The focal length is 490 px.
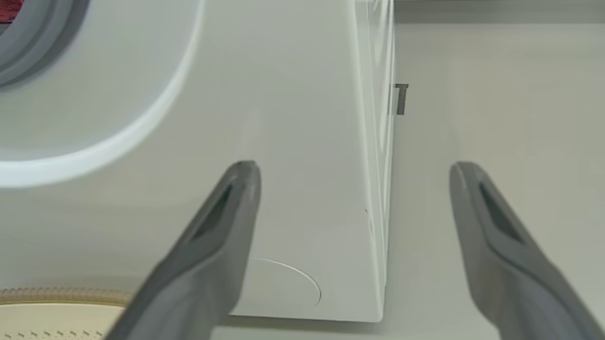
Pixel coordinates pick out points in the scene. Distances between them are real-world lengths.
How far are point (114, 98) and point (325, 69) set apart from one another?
143mm

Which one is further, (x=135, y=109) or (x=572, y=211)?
(x=572, y=211)

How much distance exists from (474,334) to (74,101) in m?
0.385

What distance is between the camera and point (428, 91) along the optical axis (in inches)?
28.08

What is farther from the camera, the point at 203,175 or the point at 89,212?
the point at 89,212

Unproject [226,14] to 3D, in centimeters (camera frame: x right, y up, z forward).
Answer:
(-3.6, 7.6, 23.4)

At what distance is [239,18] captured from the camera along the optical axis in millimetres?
235

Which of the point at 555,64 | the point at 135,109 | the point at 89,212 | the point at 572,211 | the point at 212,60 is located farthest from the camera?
the point at 555,64

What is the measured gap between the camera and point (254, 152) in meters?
0.302

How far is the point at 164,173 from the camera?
329mm

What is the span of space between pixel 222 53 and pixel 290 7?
46 mm

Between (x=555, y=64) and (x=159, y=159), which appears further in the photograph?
(x=555, y=64)

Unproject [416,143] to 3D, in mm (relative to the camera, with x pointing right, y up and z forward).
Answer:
(152, 35, 636)

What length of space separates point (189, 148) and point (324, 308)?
0.203m

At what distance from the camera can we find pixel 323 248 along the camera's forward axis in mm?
366

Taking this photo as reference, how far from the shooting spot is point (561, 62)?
0.723 metres

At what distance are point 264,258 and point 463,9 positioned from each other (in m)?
0.687

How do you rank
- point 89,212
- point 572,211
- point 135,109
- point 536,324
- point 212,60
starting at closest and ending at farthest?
point 536,324
point 212,60
point 135,109
point 89,212
point 572,211

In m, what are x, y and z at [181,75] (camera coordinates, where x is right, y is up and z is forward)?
(-0.066, 0.052, 0.270)

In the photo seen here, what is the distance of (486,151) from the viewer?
61.4 centimetres

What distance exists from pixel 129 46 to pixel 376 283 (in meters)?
0.252

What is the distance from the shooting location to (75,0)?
0.262m

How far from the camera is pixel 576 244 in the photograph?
0.503m
